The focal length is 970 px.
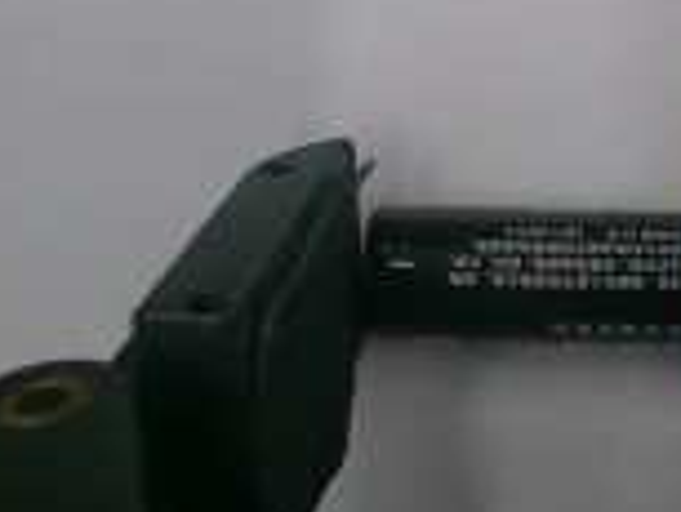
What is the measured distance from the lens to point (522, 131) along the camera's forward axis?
0.357 ft

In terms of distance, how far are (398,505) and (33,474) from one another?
5.7 centimetres

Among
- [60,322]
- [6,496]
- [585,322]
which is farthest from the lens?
[60,322]

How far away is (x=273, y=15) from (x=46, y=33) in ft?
0.09

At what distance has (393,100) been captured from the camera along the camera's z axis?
112mm

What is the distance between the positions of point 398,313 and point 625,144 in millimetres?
33

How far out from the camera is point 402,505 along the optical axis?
10.9 cm

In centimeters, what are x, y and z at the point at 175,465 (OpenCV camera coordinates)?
(-1.0, 1.3, 6.8)

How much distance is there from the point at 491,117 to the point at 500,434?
0.04 meters

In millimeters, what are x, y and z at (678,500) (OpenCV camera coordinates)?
(36, 27, 103)

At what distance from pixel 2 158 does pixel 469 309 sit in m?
0.06

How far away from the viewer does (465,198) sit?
0.11 metres

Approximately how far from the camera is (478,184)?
0.359 feet

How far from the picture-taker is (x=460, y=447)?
0.355 ft

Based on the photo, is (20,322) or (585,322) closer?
(585,322)

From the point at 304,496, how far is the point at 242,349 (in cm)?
1.7

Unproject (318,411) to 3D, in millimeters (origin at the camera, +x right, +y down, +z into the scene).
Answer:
(-1, 12, 80)

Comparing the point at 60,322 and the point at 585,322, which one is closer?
the point at 585,322

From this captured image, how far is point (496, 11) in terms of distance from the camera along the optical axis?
0.362ft

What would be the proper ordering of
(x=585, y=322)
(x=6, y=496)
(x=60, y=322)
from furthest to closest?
1. (x=60, y=322)
2. (x=585, y=322)
3. (x=6, y=496)

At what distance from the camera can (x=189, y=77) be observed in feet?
0.39

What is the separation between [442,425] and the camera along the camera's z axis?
0.11m
